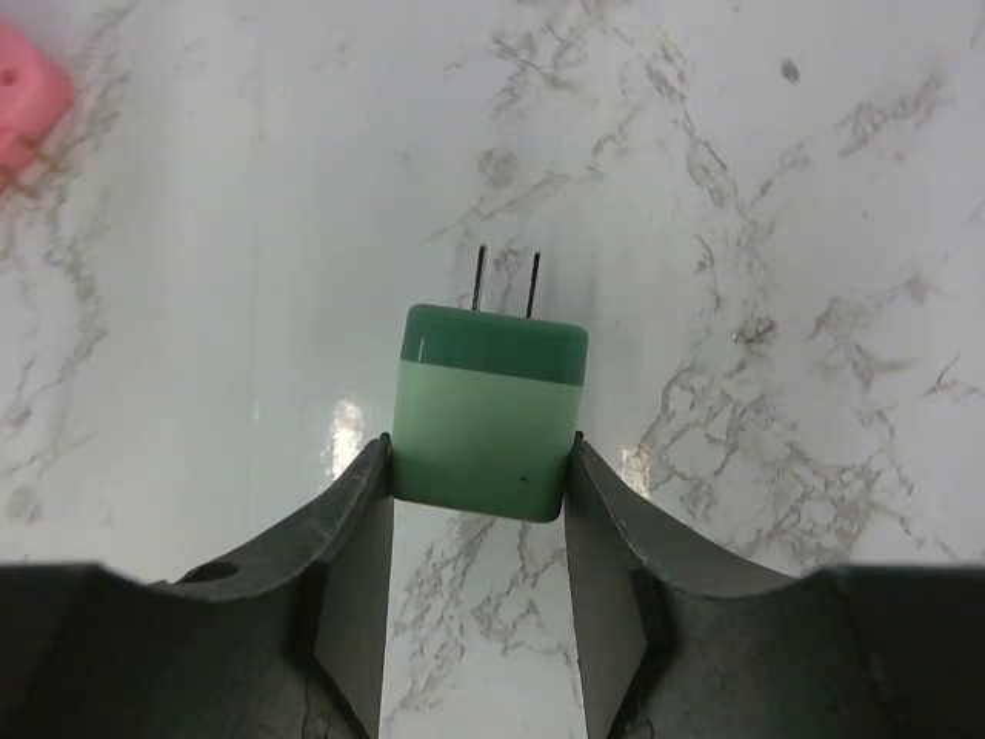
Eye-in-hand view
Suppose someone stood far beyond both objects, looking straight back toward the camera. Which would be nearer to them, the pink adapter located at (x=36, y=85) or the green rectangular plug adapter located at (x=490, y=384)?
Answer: the pink adapter
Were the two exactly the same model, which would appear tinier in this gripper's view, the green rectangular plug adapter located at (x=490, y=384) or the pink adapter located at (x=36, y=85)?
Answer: the pink adapter
